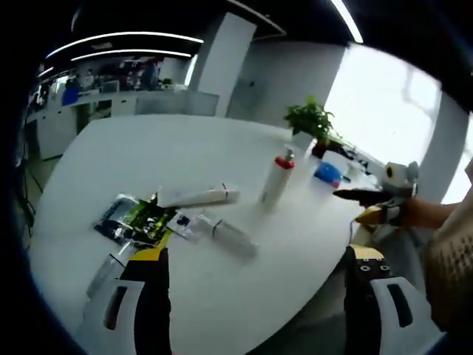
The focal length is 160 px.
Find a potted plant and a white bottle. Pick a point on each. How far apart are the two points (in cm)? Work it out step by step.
Potted plant: pixel (309, 120), depth ~ 91.9 cm
White bottle: pixel (283, 166), depth ~ 31.9 cm
Gap in the image plane ~ 48.4 cm
Depth gap = 91.9 - 31.9 = 60.0 cm
Total distance = sqrt(gap in the image plane**2 + depth gap**2) = sqrt(48.4**2 + 60.0**2) = 77.1 cm
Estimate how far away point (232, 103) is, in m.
3.33
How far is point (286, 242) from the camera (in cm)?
30.8
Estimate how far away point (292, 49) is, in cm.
207.2
